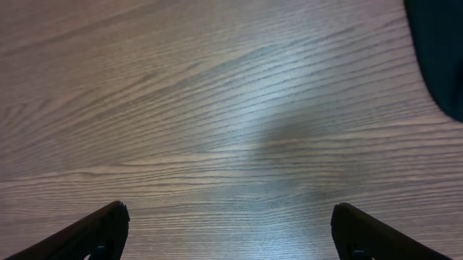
Please report the distance between the fingertips and the black garment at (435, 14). (in centimeters) Answer in a sentence. Answer: The gap between the jaw tips and the black garment is about 30.9 centimetres.
